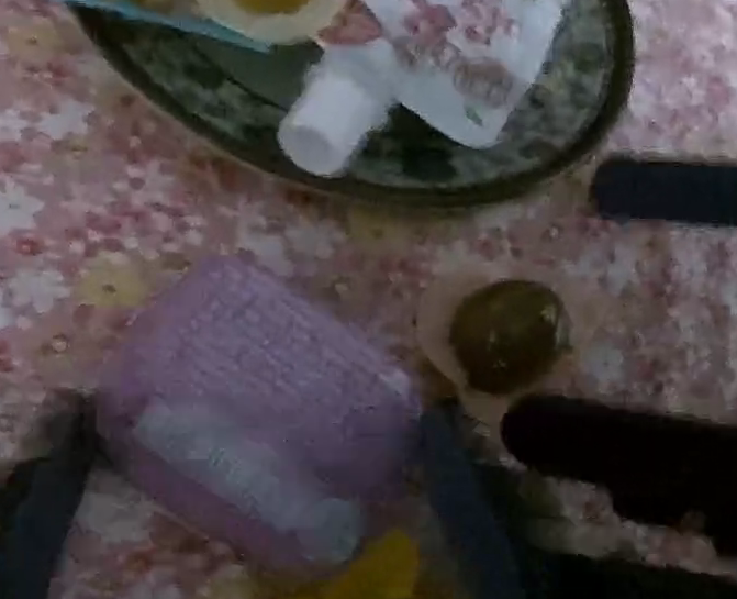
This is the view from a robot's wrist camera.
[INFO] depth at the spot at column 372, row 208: 15.8 centimetres
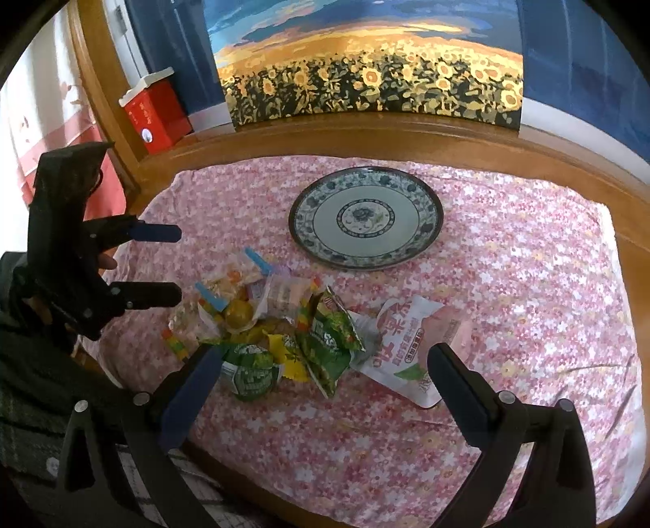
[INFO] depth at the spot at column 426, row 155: 29.6 centimetres
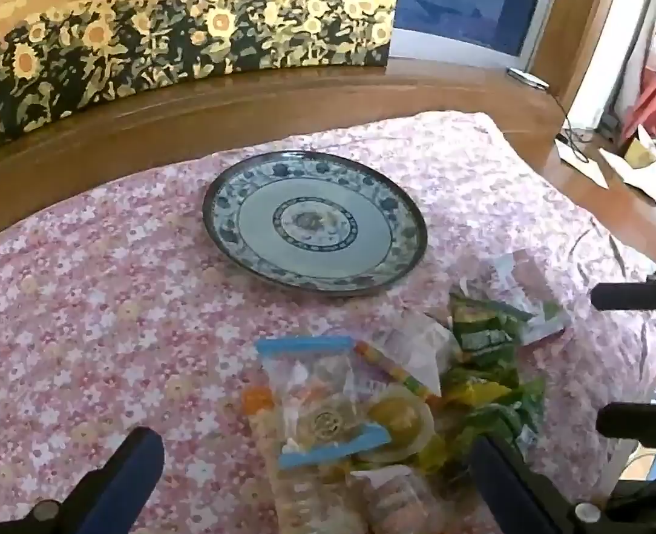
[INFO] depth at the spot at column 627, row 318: 28.3 centimetres
